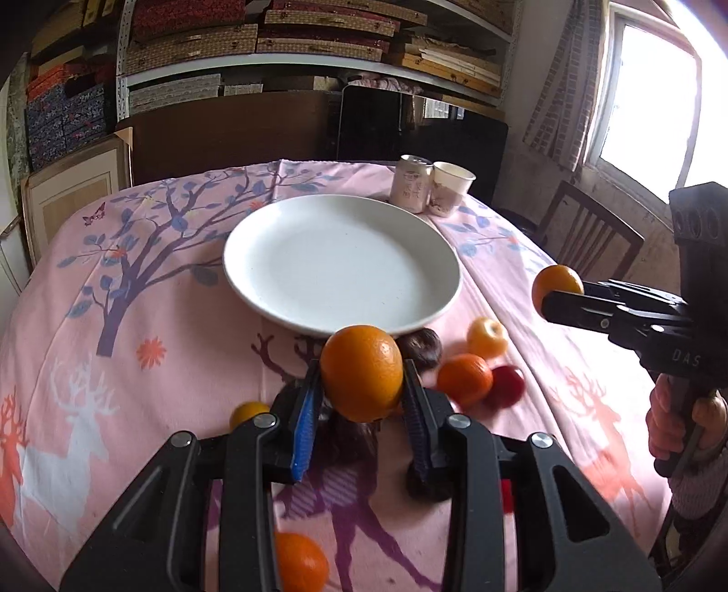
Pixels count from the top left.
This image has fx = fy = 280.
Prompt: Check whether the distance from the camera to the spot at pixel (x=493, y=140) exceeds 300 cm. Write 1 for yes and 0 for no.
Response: 0

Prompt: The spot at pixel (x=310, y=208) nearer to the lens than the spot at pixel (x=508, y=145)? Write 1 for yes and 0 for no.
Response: 1

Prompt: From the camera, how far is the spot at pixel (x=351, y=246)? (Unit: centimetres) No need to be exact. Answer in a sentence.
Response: The depth is 34 cm.

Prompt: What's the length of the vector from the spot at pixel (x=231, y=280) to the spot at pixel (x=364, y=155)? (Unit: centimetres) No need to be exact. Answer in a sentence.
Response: It's about 105 cm.

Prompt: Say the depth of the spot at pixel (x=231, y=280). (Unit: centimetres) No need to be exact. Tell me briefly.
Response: About 22 cm.

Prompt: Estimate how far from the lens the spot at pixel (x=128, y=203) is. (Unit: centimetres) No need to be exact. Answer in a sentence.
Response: That's 36 cm.

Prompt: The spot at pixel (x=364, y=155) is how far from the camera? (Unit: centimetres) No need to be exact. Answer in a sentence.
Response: The spot at pixel (x=364, y=155) sits about 108 cm away.

